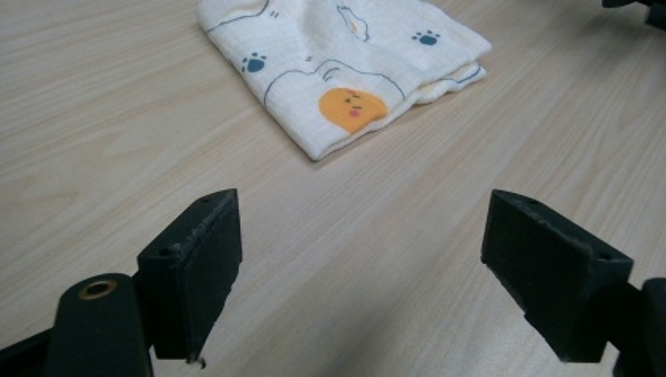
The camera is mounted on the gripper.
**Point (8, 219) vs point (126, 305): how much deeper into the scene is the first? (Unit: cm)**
approx. 8.2 centimetres

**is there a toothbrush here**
no

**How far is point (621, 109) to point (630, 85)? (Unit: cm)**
approx. 3.3 centimetres

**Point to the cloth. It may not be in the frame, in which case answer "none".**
(346, 54)

